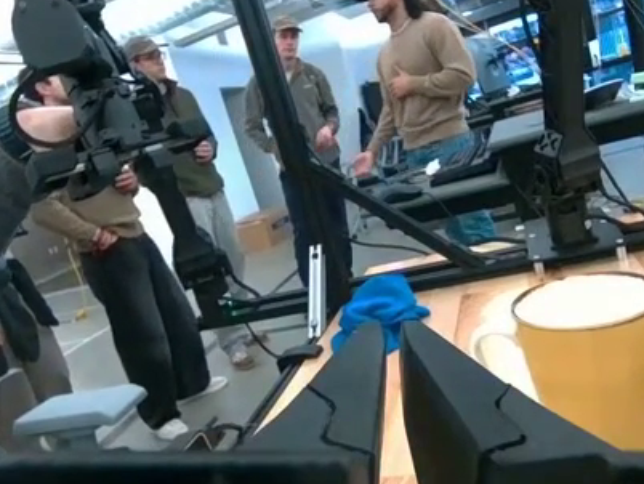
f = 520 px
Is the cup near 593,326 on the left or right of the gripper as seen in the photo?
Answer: right
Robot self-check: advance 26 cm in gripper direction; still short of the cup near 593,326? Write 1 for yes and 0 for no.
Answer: 0
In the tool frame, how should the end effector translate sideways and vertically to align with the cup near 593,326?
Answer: 12.9 cm to the right, 8.7 cm down
